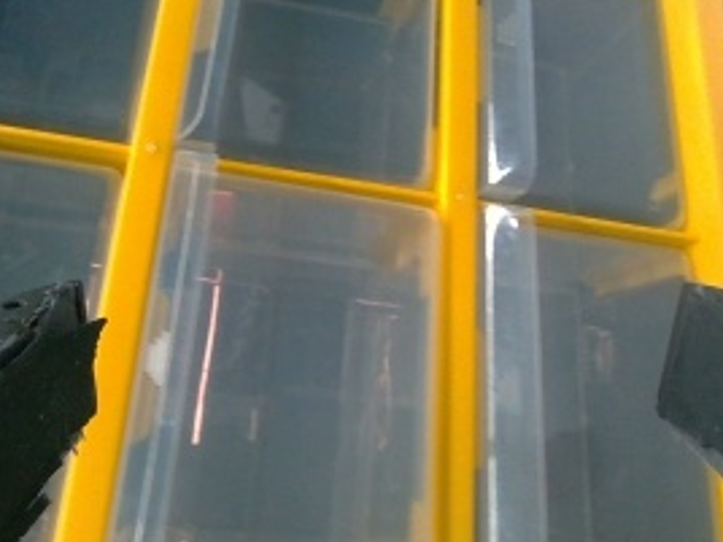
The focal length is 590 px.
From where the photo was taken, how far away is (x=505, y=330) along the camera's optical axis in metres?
0.175

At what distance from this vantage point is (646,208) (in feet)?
0.698

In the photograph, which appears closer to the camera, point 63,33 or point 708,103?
point 63,33

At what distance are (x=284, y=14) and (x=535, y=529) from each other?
175mm

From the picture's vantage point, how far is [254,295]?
0.168m

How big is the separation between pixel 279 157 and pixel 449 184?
0.179 ft

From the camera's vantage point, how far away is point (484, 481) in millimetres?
165

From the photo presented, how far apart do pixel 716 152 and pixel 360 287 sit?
0.137 m

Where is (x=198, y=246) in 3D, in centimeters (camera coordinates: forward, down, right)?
(16.0, -0.7, -4.5)

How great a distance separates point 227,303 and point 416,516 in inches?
3.09

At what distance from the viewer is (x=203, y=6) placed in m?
0.181

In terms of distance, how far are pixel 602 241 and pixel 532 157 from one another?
4.2 centimetres

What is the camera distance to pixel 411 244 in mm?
182

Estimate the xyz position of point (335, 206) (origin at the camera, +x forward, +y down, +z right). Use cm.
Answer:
(18.0, -2.0, -0.8)

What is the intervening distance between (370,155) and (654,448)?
0.129 m

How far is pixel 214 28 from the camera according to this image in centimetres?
18.0

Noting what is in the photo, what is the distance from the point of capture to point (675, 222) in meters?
0.213

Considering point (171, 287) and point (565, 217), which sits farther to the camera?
point (565, 217)

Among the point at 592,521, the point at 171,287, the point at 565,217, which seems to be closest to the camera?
the point at 171,287

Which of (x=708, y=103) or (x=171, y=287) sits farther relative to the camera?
(x=708, y=103)

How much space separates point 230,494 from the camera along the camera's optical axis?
0.153m

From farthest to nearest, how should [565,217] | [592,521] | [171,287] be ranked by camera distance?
[565,217] > [592,521] > [171,287]

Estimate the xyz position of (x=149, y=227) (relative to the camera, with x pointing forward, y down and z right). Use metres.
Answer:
(0.162, -0.012, -0.060)
